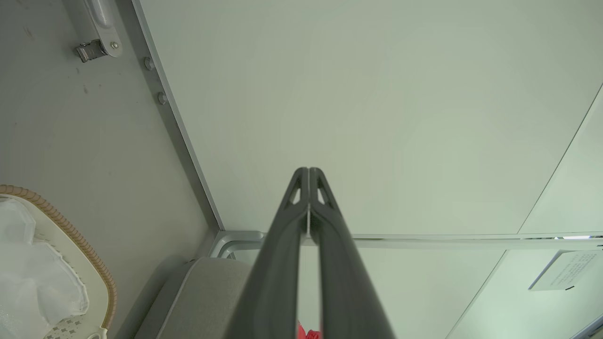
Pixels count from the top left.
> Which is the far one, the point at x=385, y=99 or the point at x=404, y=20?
the point at x=385, y=99
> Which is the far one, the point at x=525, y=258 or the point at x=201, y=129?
the point at x=525, y=258
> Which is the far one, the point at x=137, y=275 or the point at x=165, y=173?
the point at x=165, y=173
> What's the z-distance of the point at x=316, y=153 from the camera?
72.4 centimetres
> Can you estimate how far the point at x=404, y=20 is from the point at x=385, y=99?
18.1 centimetres
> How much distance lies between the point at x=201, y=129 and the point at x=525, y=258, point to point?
132.4 centimetres
